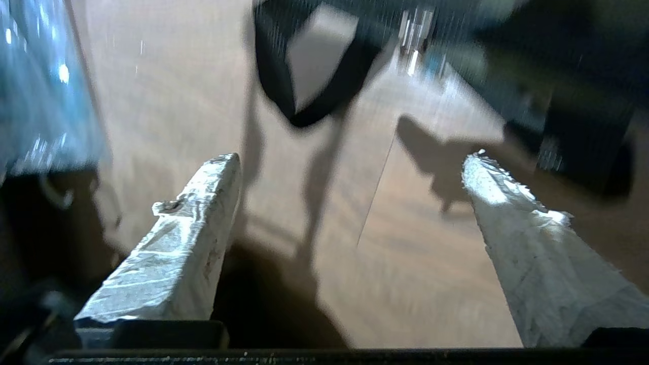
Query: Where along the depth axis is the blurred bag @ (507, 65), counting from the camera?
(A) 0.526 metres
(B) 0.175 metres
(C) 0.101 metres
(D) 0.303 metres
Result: C
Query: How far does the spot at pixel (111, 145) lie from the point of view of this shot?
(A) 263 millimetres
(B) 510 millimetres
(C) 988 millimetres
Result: B
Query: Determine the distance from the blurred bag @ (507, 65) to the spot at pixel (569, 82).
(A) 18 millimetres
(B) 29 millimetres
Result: A
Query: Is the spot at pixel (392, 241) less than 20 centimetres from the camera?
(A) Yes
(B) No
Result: B
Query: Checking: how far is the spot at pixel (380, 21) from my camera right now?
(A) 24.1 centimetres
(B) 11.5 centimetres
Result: B
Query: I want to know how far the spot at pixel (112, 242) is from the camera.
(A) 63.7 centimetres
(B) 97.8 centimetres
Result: A
